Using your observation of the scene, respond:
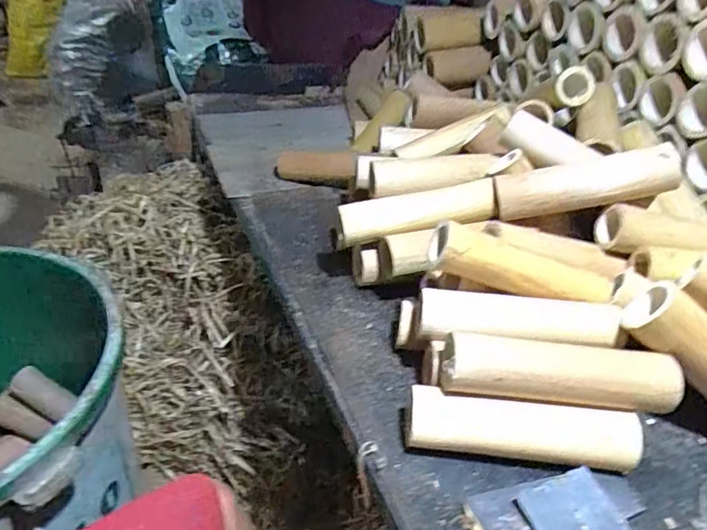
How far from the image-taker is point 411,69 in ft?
3.77

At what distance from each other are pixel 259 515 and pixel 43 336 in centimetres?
44.7

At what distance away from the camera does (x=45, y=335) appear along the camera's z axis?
83.1cm

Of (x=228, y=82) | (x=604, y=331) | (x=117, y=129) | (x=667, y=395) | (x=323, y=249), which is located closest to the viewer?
(x=667, y=395)

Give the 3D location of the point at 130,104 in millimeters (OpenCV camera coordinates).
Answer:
(-1056, -759, 2575)

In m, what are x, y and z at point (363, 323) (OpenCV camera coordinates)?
(0.011, 0.064, 0.596)

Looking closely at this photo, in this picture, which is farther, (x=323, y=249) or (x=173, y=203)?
(x=173, y=203)

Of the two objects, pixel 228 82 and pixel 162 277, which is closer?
pixel 162 277

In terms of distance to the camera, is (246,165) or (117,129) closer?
(246,165)

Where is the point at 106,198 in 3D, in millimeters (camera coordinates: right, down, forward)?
(-507, -137, 1117)

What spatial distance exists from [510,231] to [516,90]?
0.54 meters

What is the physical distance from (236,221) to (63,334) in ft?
1.16

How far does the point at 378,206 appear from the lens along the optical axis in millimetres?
606

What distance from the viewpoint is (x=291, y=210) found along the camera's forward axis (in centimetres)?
80.4

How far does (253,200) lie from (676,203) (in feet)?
1.81

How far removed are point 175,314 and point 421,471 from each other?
0.75m

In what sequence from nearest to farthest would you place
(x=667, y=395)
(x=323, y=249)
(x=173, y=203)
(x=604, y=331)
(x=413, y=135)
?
1. (x=667, y=395)
2. (x=604, y=331)
3. (x=323, y=249)
4. (x=413, y=135)
5. (x=173, y=203)

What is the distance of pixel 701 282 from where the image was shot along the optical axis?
50.5cm

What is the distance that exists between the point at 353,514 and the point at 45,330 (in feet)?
1.84

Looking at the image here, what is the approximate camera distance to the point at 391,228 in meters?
0.60

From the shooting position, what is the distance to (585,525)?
40.0 cm

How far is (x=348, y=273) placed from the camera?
2.205 feet

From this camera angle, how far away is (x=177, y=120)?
123.7cm
